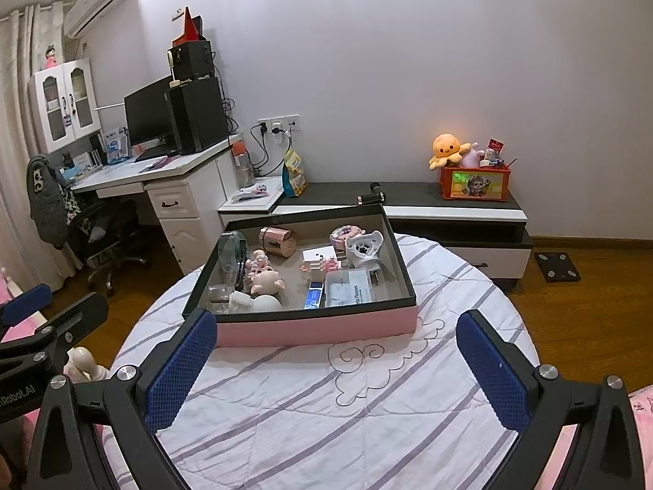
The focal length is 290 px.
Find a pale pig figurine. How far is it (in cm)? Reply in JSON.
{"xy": [267, 280], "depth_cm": 38.2}
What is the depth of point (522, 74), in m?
1.032
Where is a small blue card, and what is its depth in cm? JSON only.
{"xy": [313, 299], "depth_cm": 36.4}
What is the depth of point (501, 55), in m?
1.017
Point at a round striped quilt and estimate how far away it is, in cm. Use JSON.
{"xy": [322, 414], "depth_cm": 24.4}
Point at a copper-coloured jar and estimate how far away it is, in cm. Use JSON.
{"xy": [278, 241], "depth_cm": 45.7}
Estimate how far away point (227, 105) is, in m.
1.459
